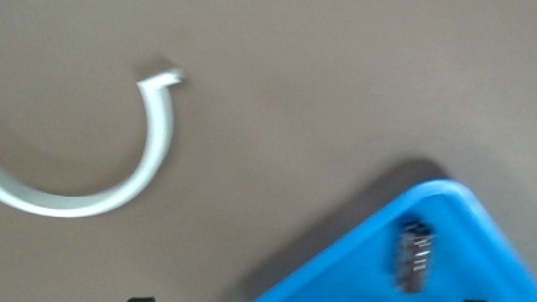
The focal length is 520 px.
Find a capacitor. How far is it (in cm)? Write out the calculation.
Pixel: (415, 256)
Opposite edges: (407, 293), (419, 221)
Apparent size = sqrt((419 - 407)^2 + (293 - 221)^2) = 73 px
Actual size: about 6.6 cm
Distance = focal length * actual size / apparent size = 520 * 6.6 / 73 = 47.0 cm
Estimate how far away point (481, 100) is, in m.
0.450
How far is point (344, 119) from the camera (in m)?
0.442
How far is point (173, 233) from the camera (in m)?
0.458
